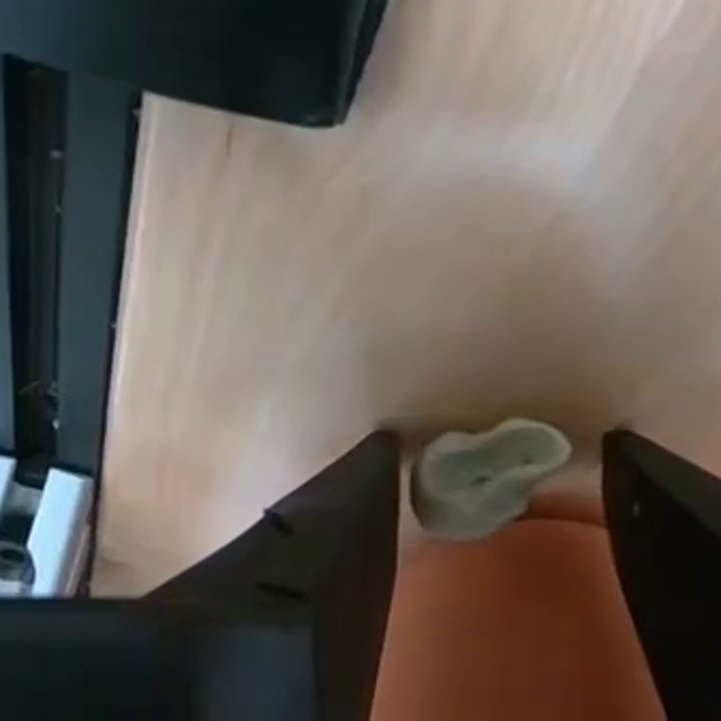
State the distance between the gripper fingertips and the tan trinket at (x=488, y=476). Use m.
About 0.006 m.
